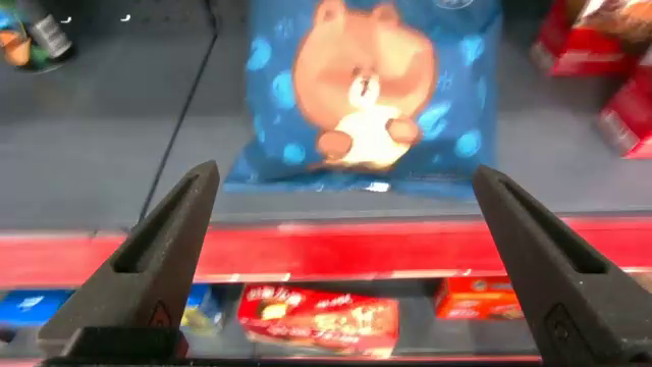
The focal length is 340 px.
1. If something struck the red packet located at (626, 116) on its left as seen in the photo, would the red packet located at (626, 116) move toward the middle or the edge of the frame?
the edge
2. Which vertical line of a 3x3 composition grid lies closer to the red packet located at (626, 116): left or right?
right
